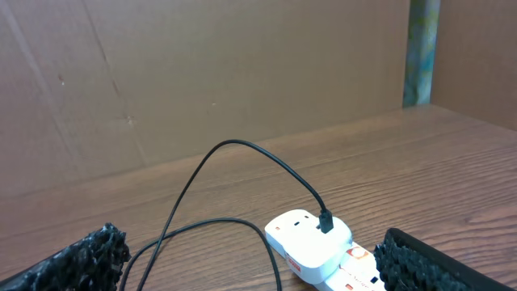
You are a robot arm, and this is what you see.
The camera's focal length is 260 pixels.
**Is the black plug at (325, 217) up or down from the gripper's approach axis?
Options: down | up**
down

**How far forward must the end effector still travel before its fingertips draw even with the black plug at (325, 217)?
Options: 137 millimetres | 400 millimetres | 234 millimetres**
137 millimetres

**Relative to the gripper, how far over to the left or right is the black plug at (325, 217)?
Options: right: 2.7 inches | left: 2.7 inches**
right: 2.7 inches

